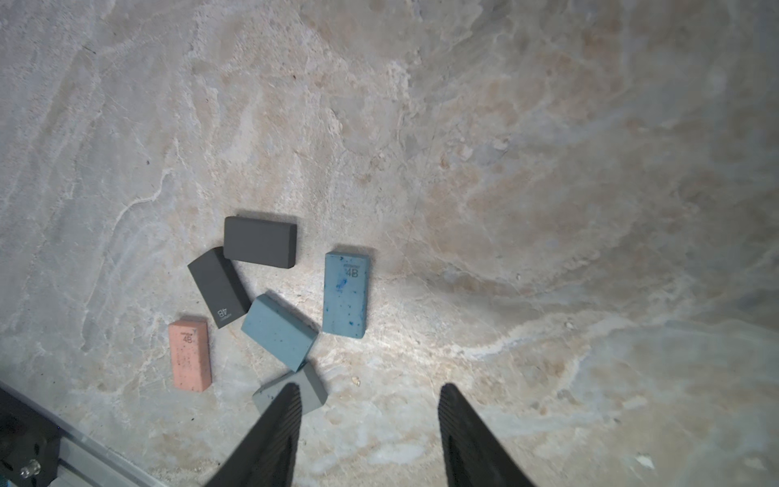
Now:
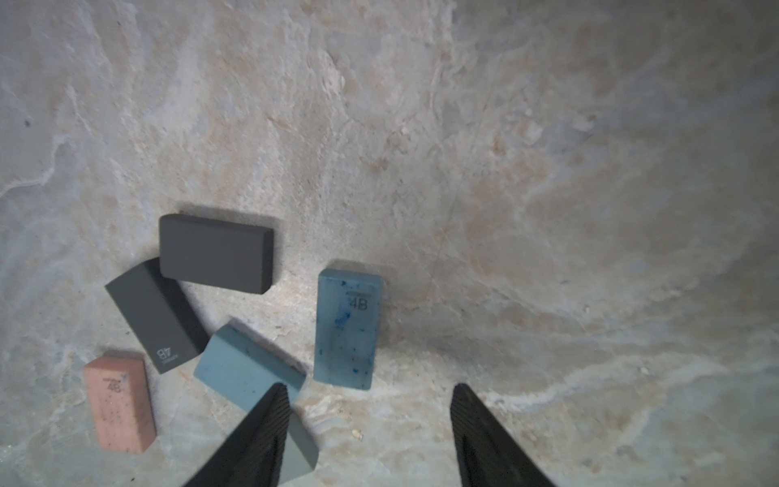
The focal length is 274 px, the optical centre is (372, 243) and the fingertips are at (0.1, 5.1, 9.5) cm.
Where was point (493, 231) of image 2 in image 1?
[445, 221]
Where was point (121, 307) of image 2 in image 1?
[196, 280]
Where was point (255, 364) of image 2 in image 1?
[282, 319]
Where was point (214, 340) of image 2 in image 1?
[255, 303]
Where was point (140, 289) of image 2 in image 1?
[210, 267]
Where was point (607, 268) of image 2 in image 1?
[529, 245]
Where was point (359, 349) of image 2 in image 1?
[353, 307]
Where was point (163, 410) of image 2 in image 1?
[218, 362]
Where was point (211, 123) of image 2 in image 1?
[259, 156]
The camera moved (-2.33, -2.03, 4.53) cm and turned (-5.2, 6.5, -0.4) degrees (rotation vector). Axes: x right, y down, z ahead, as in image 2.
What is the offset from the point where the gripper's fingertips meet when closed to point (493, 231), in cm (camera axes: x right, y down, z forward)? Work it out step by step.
Same point in image 1: (445, 221)
Lens distortion: small
Corrected for the turn = (445, 221) rotated by (5.2, -6.5, 0.4) degrees = (413, 197)
Disparity in x = 413 - 493 = -80 px
Pixels from centre = 413 - 372 = 41 px
Depth = (focal length · move right - pixels from centre · move ahead) / disparity = (274 · (-2.33) - 41 · 4.53) / (-80) = (-638.42 - 185.73) / (-80) = -824.15 / (-80) = 10.3 cm
Right of the camera = (x - centre x) · depth / focal length = (493 - 372) · 10.3 / 274 = 4.5 cm
Down from the camera = (y - centre y) · depth / focal length = (231 - 243) · 10.3 / 274 = -0.5 cm
Offset = (right, down, depth) - fingertips = (4.5, -0.5, 10.3) - (0.1, 5.1, 9.5) = (4.4, -5.6, 0.8) cm
Is that point where the fingertips would close? no
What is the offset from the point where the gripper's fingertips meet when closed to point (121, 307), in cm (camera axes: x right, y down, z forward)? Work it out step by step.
Same point in image 1: (196, 280)
Lens distortion: small
Corrected for the turn = (196, 280) rotated by (5.2, -6.5, 0.4) degrees = (150, 256)
Disparity in y = 256 - 307 = -51 px
Pixels from centre = 256 - 243 = 13 px
Depth = (focal length · move down - pixels from centre · move ahead) / disparity = (274 · (-2.03) - 13 · 4.53) / (-51) = (-556.22 - 58.89) / (-51) = -615.11 / (-51) = 12.1 cm
Right of the camera ≈ -11.1 cm
Down from the camera ≈ 2.6 cm
Offset = (right, down, depth) - fingertips = (-11.1, 2.6, 12.1) - (0.1, 5.1, 9.5) = (-11.2, -2.5, 2.6) cm
Is that point where the fingertips would close? no
